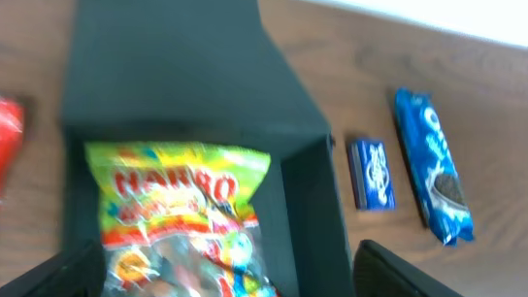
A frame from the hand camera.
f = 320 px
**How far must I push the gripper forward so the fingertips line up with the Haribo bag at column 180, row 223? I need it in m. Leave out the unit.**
0.125

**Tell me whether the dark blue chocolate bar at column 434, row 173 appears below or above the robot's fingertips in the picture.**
above

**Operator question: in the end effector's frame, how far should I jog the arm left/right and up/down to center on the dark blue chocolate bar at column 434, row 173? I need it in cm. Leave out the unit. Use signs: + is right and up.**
[+24.1, -11.6]

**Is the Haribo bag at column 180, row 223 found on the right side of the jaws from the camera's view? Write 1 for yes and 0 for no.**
0

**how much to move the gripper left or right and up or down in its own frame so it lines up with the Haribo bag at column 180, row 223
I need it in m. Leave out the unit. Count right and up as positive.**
[-0.036, -0.092]

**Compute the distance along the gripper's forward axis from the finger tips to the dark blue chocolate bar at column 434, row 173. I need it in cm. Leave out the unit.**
24.1

